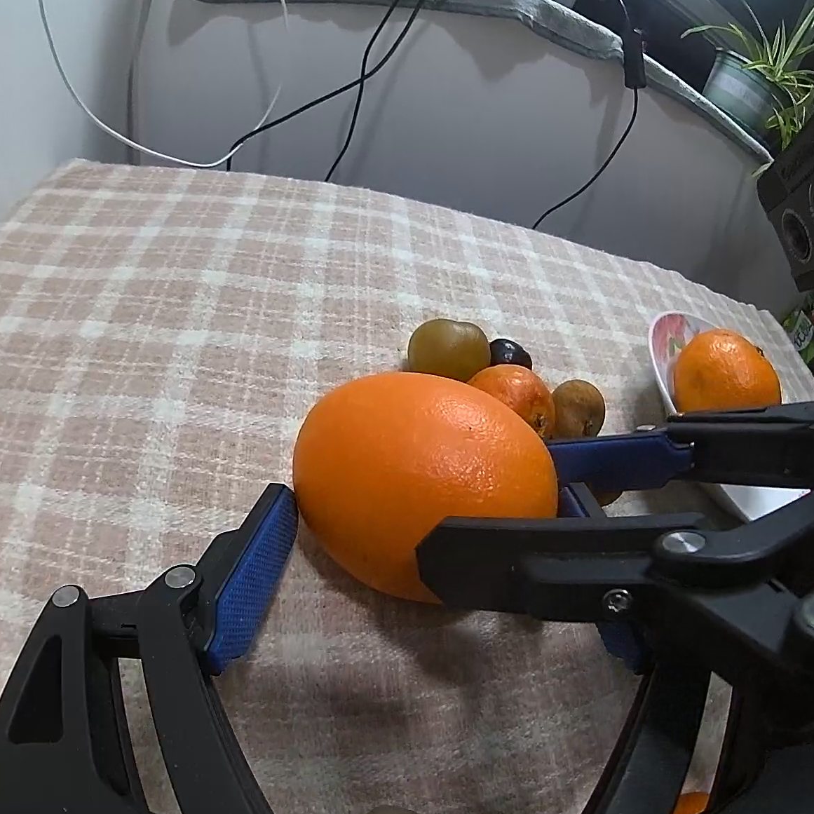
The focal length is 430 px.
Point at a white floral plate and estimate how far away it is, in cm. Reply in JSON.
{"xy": [671, 329], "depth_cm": 24.2}
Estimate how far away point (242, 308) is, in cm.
17.6
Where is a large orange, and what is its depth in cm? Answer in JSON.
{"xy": [394, 453], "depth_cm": 9.5}
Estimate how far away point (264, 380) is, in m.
0.156
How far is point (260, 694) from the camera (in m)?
0.087
